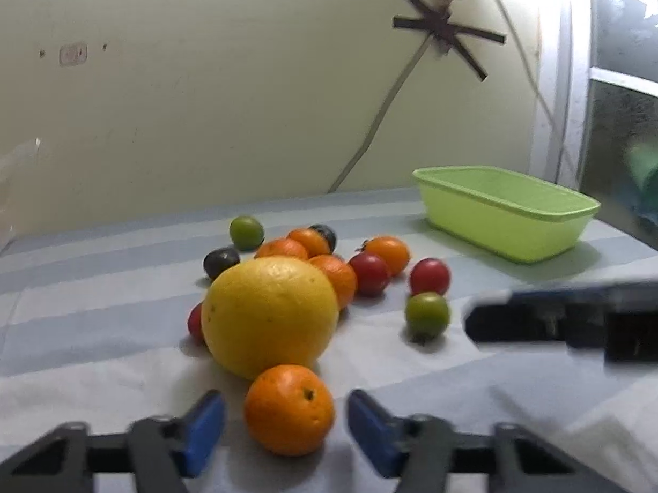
Starting at the red cherry tomato at pixel <431, 275> in the picture, would you move down or up to reach the orange fruit at pixel <288, 411>? Down
Would a robot that picked up the orange fruit at pixel <288, 411> and carried it to the red cherry tomato at pixel <431, 275> need to move it farther from the camera or closer to the camera? Farther
Taking the light green basket at pixel <521, 217> as the reference point, is the orange fruit at pixel <288, 411> to the right or to the left in the picture? Left
left or right: which way does the red cherry tomato at pixel <431, 275> go to reach the orange fruit at pixel <288, 411>? Left
What depth direction, closer to the camera or farther from it, takes the orange fruit at pixel <288, 411> to the light green basket at pixel <521, 217>? Farther
Is the orange fruit at pixel <288, 411> narrower than a width of 5.5 cm? Return a boolean. True
The light green basket at pixel <521, 217> doesn't move. Which direction in the frame, up or down, does the orange fruit at pixel <288, 411> have to travel to reach it? Up
